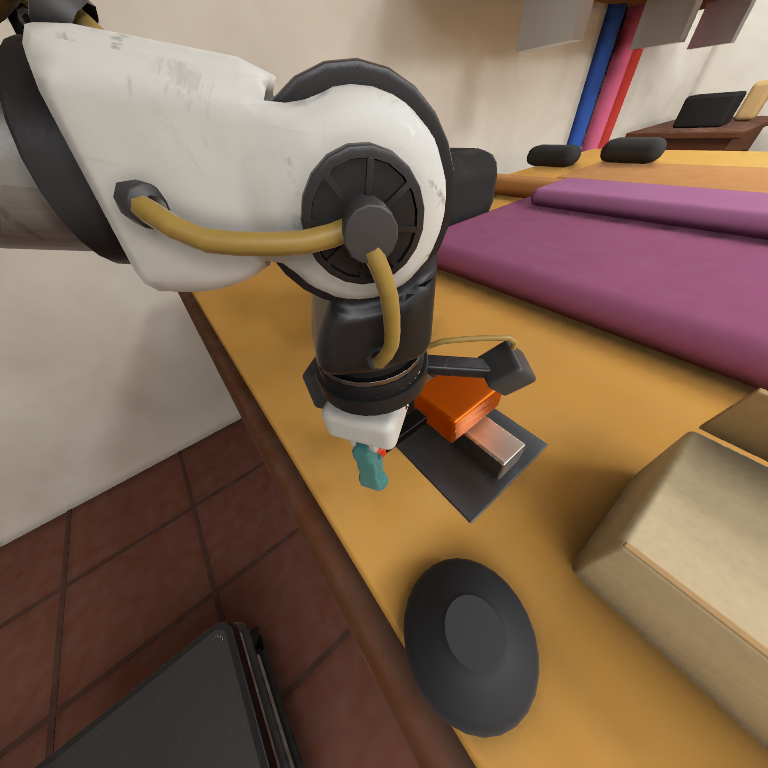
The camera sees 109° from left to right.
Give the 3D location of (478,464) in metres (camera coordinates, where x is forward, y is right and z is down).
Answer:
(0.288, 0.100, 0.085)

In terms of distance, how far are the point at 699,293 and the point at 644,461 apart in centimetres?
28.1

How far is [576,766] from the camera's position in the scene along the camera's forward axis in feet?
0.51

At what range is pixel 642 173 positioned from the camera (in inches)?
40.04

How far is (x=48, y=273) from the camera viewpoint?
78.1cm

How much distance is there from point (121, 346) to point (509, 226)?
4.232ft

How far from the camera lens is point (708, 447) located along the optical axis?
20.5 cm

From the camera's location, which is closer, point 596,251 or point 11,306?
point 596,251

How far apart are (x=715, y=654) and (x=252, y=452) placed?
4.592 ft

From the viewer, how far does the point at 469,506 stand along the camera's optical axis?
10.20 inches

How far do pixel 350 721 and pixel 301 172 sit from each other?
43.63 inches

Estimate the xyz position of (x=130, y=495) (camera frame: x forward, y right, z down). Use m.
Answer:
(1.180, -1.096, 0.482)

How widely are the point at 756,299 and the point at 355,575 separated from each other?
59.2 centimetres

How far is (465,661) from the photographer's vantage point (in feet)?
0.53

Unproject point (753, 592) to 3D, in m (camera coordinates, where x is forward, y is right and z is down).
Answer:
(0.146, 0.198, 0.112)

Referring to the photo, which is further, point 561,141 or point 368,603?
point 561,141

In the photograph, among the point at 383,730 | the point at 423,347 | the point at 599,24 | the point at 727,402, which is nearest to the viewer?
the point at 423,347

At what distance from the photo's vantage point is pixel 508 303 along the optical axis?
1.663 ft

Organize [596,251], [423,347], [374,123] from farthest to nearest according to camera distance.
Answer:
[596,251], [423,347], [374,123]

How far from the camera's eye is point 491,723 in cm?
15.4

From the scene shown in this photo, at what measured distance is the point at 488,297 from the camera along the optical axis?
1.731ft

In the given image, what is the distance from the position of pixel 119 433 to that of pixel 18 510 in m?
0.43
